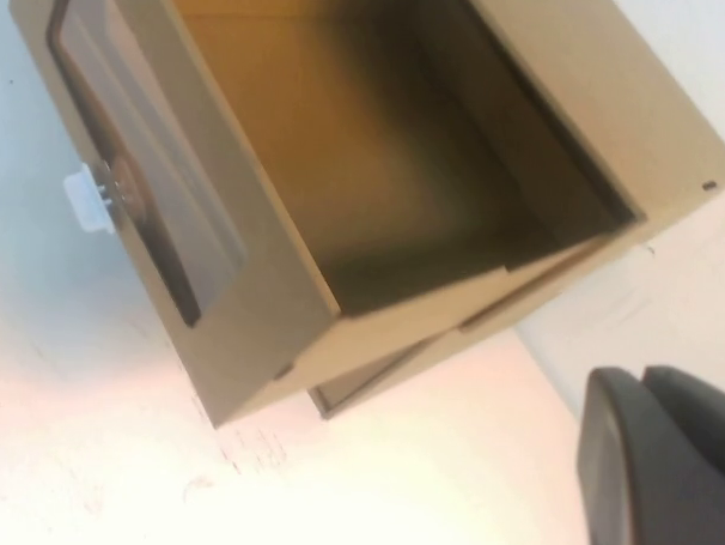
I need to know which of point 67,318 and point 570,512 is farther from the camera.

point 570,512

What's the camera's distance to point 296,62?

approximately 56.1 centimeters

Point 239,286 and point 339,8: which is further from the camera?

point 339,8

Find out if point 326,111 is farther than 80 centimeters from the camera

nope

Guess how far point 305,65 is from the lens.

approximately 56.5 centimeters

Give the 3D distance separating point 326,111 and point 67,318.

approximately 23.7 centimeters

